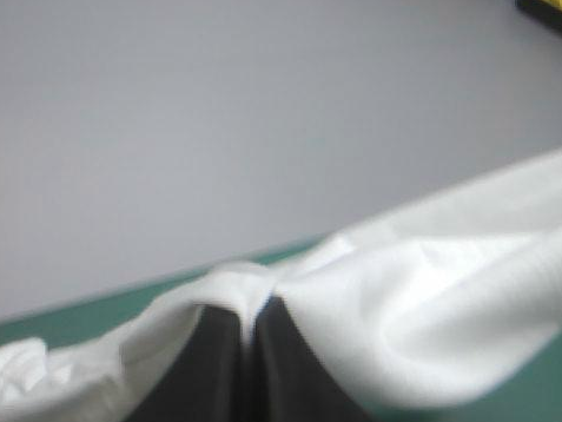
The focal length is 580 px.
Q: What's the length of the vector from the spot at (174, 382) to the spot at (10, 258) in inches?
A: ~22.4 inches
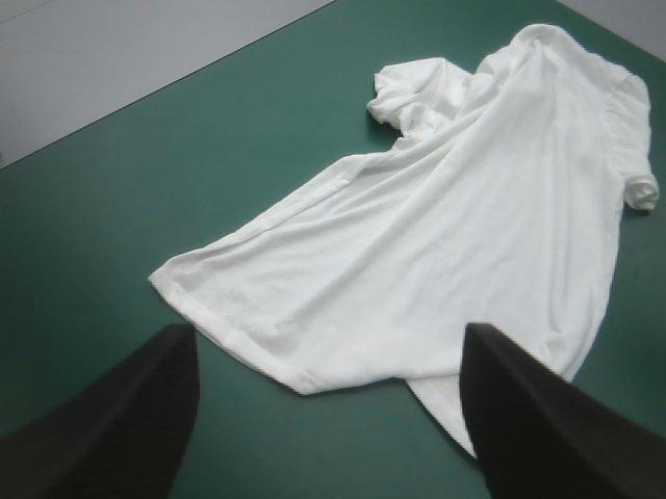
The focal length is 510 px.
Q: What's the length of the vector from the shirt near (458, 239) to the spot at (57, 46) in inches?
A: ~24.3 inches
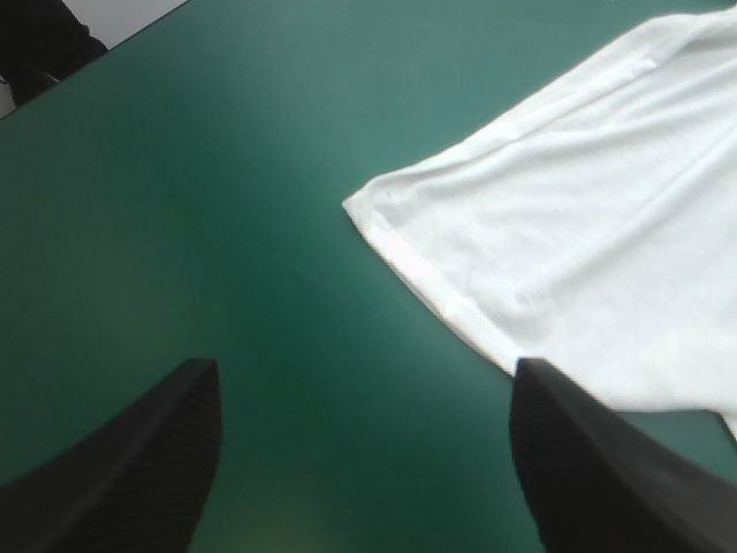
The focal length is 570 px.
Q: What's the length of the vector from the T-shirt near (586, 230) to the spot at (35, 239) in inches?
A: ~16.7 inches
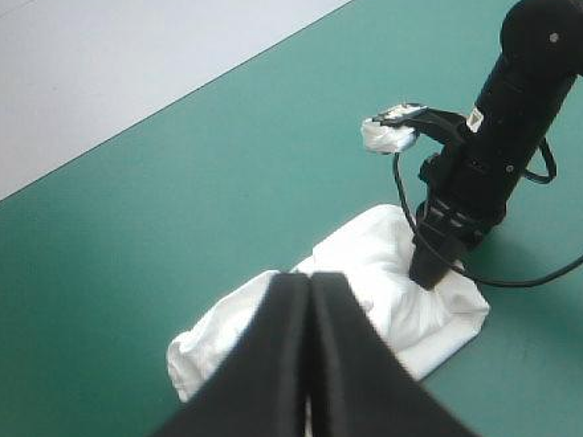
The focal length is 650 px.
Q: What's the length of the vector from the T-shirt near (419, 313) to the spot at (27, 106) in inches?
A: ~21.8 inches
